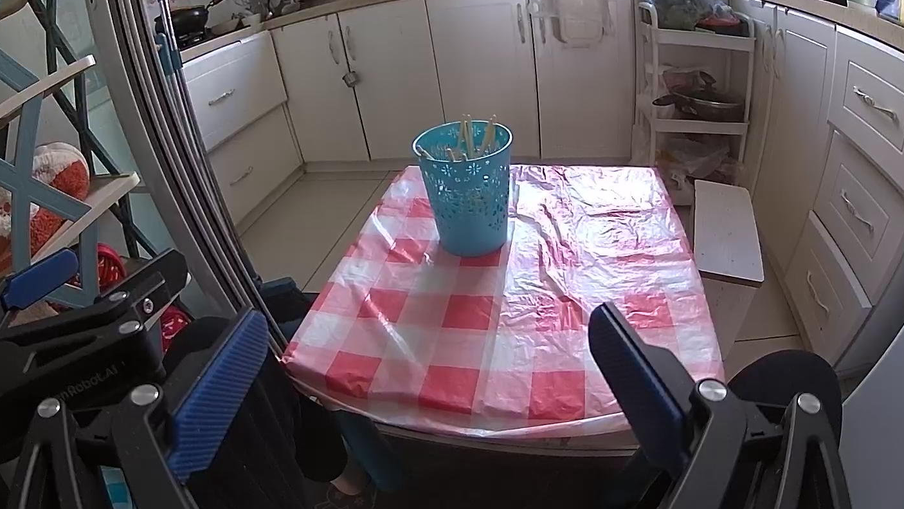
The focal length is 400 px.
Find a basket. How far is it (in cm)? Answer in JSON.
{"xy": [469, 194], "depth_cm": 48.6}
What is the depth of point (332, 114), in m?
1.663
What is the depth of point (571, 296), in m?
0.448
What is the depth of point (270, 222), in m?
1.558
